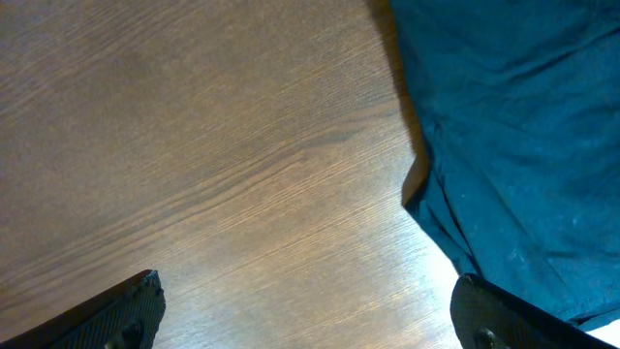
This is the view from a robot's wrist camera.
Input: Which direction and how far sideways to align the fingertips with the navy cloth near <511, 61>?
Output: Right 17.1 centimeters
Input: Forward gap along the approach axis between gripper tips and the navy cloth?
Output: 20.9 centimeters
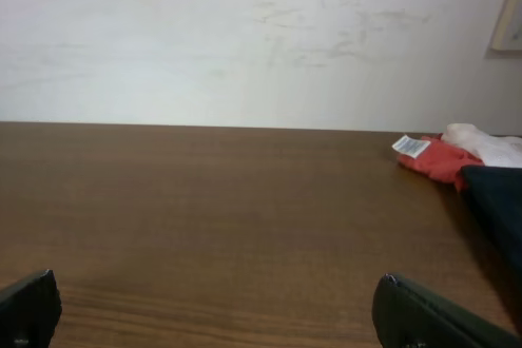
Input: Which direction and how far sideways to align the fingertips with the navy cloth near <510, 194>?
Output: Right 31.0 centimeters
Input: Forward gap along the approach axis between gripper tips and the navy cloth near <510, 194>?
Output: 24.3 centimeters
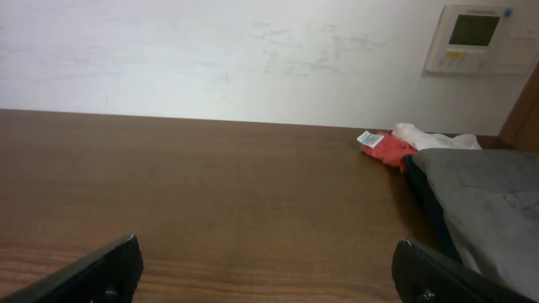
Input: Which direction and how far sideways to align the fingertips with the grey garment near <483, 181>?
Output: Right 29.1 centimeters
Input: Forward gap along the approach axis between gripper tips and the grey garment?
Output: 24.6 centimeters
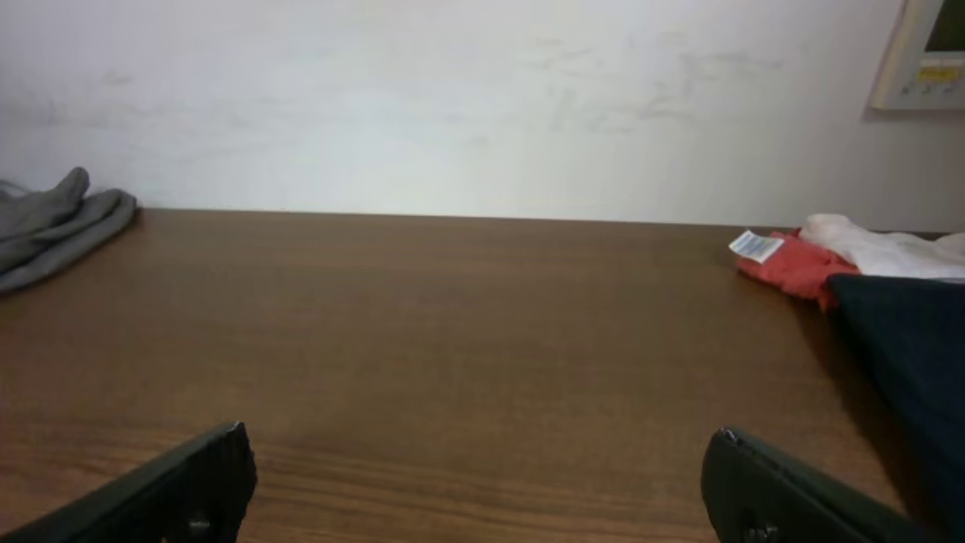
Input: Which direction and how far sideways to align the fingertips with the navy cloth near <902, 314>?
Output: Right 31.3 centimeters
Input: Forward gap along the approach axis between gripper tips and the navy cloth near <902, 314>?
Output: 24.4 centimeters
